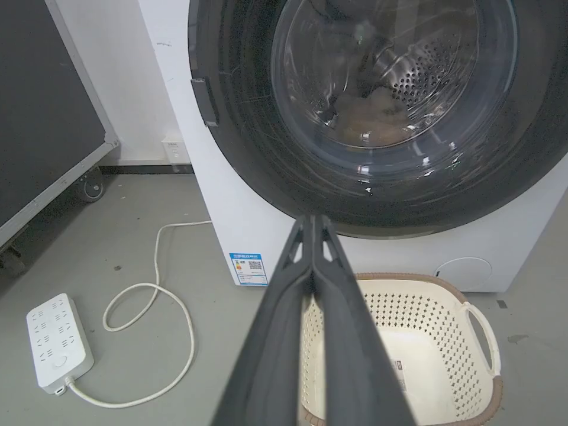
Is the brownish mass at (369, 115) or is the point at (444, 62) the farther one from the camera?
The brownish mass at (369, 115).
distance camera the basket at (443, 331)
Around 508 mm.
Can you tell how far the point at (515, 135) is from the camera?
Around 329 mm.
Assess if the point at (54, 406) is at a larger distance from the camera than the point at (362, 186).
Yes.
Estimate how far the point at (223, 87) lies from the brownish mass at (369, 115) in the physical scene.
Around 218 mm.
